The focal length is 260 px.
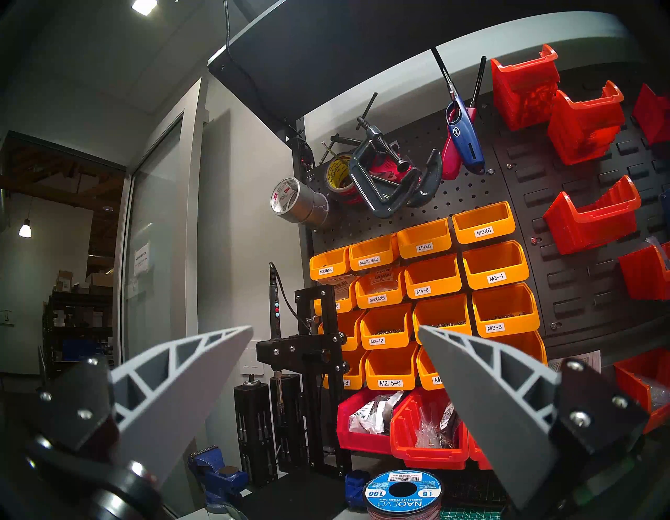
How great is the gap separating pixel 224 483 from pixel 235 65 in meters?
0.83

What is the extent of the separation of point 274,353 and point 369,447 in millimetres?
204

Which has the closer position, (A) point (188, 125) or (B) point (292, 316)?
(B) point (292, 316)

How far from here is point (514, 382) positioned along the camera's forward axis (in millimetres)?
67

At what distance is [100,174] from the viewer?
3770 mm

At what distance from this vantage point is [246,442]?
41.4 cm

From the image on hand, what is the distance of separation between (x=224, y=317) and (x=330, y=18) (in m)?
1.01

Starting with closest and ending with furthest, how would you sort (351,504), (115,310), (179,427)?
(179,427)
(351,504)
(115,310)

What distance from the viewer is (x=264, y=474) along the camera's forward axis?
1.329 ft

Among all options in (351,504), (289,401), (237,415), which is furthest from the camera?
(289,401)

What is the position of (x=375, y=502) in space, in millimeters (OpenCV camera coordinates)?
(47, 276, 246)

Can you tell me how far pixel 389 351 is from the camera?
0.47 meters

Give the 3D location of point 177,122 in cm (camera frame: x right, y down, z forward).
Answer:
(-85.0, -75.3, 124.3)

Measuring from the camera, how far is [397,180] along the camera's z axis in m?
0.45

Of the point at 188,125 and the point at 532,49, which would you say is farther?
the point at 188,125

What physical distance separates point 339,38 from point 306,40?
0.242ft

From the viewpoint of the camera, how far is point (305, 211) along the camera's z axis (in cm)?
54.7

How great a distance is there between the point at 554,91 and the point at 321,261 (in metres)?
0.53

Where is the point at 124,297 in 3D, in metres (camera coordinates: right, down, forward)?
(-1.271, 0.222, 1.377)

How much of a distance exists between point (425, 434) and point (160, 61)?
7.680 ft

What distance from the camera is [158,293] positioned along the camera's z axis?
1076 mm

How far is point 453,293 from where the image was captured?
0.45 metres

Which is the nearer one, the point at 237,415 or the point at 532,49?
the point at 237,415
